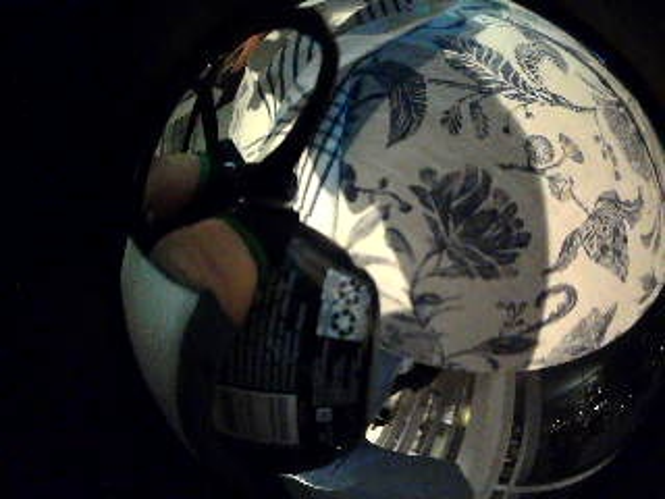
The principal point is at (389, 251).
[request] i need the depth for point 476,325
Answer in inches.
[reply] 5.4
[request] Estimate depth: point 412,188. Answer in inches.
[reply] 4.5
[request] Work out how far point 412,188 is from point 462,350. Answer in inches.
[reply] 6.9
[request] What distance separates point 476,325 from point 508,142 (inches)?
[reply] 5.9
